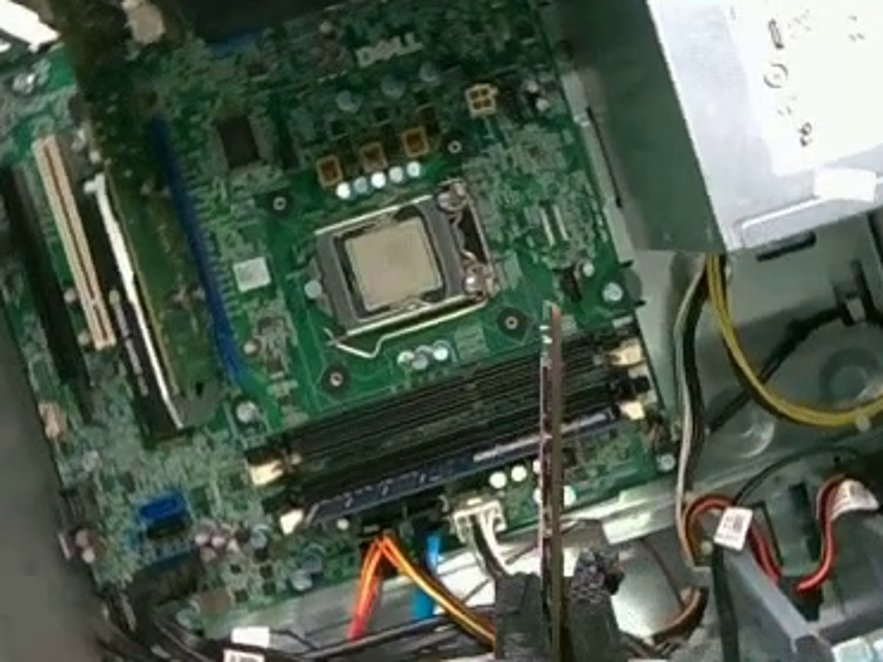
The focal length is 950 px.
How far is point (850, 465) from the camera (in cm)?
38.5
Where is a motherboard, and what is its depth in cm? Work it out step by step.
Position in the image: (286, 246)
Edges: (19, 345), (594, 181)
Span in the image = sqrt((594 - 19)^2 + (345 - 181)^2) = 598 px
Physical span ≈ 24.3 cm
Depth = focal length * physical span / span in the image = 950 * 24.3 / 598 = 38.6 cm
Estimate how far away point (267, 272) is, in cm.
38.4
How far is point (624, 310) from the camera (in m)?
0.387
